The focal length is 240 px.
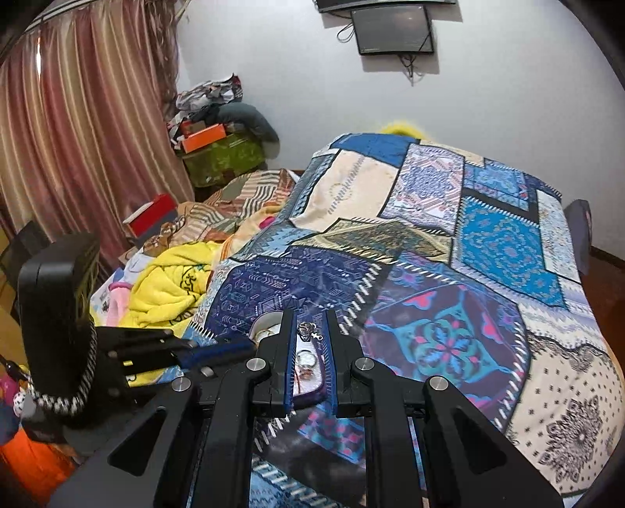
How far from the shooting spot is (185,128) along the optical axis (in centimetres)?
131.3

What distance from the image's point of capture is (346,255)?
1.008 ft

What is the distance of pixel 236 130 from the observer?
1.377 metres

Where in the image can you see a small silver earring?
(308, 331)

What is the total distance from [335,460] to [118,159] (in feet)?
6.328

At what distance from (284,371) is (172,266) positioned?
1.604ft

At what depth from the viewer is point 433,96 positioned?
0.904 m

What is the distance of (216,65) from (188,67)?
1.285 ft

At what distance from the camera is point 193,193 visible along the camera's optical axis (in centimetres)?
169.2

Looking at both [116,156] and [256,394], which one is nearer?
[256,394]

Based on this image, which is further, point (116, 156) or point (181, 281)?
point (116, 156)

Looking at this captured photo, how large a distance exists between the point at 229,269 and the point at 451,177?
1.798 feet

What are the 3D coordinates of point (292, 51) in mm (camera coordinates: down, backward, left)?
(-1262, -1064, 77)

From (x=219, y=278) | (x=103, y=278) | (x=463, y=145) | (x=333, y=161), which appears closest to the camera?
(x=219, y=278)

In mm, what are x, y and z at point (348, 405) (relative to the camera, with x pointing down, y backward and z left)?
(46, -65, -14)

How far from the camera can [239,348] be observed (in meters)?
0.158

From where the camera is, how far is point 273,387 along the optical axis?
0.071 m

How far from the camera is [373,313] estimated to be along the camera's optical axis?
246mm
